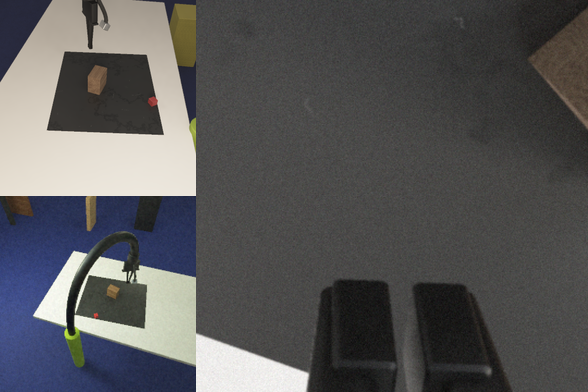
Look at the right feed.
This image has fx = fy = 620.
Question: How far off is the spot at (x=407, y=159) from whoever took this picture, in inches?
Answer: around 8.0 in

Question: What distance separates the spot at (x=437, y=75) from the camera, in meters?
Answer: around 0.189 m

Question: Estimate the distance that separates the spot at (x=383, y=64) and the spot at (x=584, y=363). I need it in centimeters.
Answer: around 14.6 cm

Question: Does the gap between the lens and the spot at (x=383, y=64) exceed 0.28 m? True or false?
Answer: false

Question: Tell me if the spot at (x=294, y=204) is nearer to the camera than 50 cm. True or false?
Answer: true

